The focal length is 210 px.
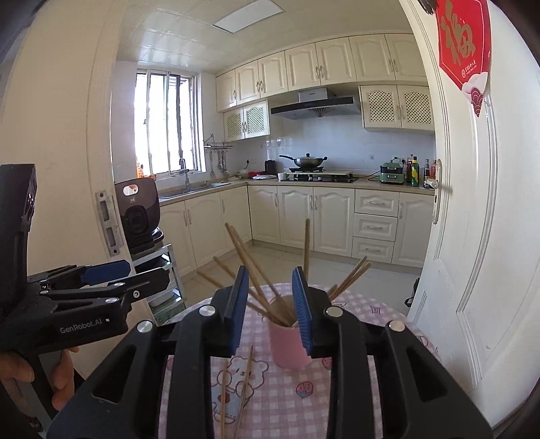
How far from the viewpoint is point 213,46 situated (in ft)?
5.163

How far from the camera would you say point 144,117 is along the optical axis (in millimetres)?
1793

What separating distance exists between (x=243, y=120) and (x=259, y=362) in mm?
2648

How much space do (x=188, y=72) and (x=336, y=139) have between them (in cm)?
207.0

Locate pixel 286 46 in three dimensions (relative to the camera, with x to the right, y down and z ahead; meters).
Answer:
(0.184, -1.901, 1.696)

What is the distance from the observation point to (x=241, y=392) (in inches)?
9.04

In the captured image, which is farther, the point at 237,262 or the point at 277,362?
the point at 237,262

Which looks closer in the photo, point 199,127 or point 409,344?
point 409,344

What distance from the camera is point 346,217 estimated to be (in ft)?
5.918

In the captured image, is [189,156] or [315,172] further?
[189,156]

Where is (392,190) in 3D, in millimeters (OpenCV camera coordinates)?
(1016, -241, 1502)

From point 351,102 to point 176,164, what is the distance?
1999 mm

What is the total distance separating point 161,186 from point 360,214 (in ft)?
6.662

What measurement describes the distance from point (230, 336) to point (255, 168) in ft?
9.522

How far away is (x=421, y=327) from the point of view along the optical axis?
57.4cm

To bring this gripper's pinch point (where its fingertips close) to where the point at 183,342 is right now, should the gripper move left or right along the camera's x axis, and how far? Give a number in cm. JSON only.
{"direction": "left", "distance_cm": 3.0}

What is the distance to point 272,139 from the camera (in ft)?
8.483

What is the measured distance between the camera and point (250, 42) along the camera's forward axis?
5.196 ft

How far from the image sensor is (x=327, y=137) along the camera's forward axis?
2.186 metres

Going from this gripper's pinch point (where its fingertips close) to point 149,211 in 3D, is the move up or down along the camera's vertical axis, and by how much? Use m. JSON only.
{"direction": "up", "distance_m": 0.071}

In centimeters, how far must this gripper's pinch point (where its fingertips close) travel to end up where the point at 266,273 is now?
181.2

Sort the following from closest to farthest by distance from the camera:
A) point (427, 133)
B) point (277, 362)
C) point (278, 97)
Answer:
point (277, 362)
point (427, 133)
point (278, 97)

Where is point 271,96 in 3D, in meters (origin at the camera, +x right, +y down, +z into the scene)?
(0.029, -1.378, 2.044)

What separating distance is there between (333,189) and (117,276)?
71.90 inches

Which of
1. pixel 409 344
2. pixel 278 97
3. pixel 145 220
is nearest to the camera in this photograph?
pixel 409 344

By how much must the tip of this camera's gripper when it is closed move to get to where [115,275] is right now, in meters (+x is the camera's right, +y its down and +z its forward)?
(-0.154, 0.019, 0.032)

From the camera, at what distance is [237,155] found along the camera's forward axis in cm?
290.2
